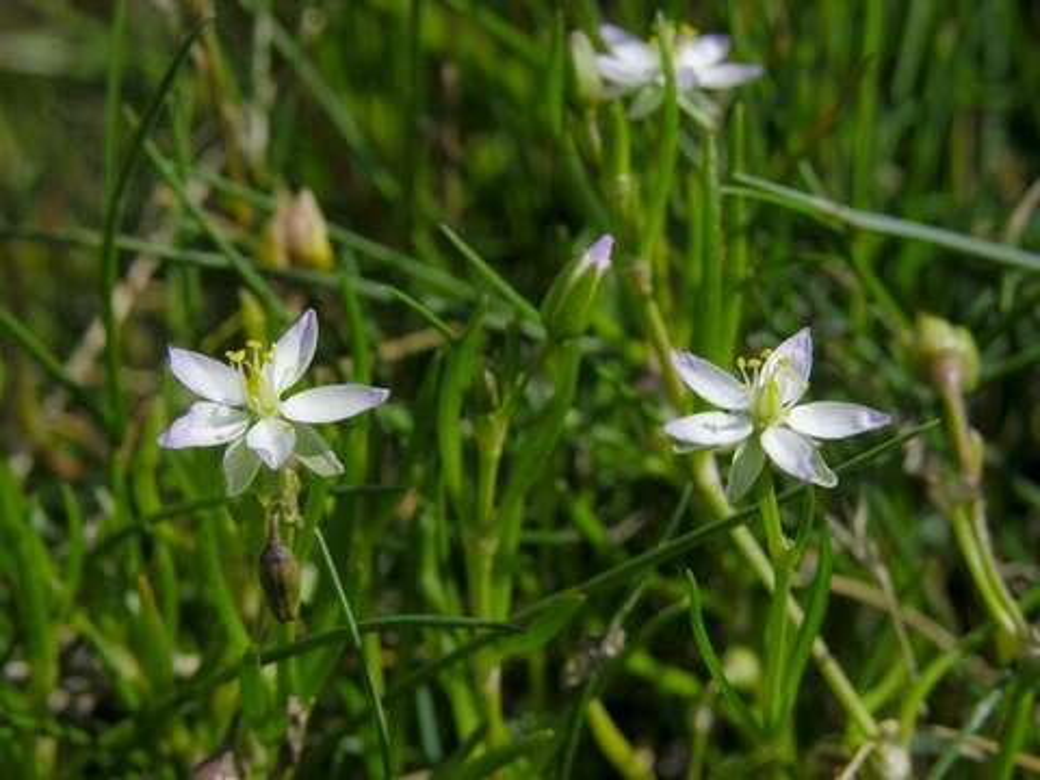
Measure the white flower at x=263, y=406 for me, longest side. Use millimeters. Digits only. 11
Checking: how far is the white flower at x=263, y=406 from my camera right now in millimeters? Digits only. 116
